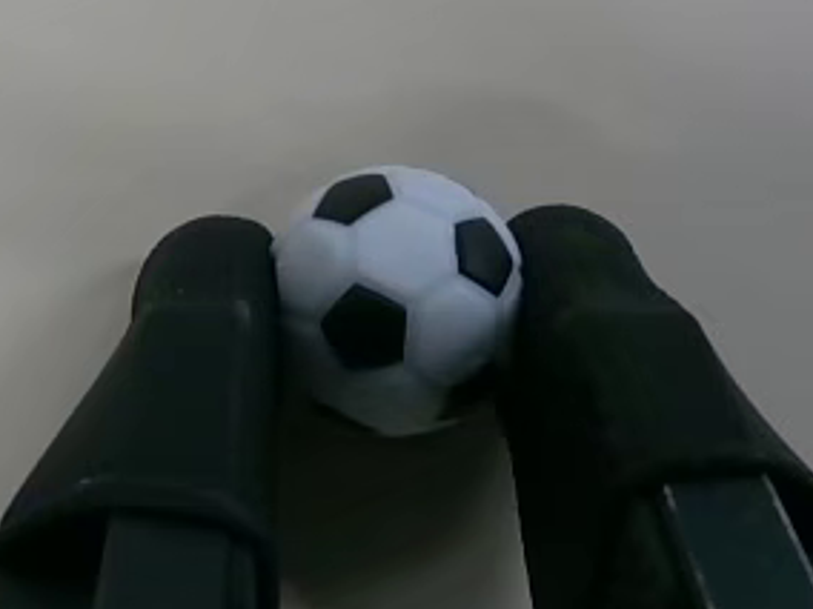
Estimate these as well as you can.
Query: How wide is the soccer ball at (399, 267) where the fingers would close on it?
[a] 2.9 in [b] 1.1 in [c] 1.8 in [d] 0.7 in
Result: d
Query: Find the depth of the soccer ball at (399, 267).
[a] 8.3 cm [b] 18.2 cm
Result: a
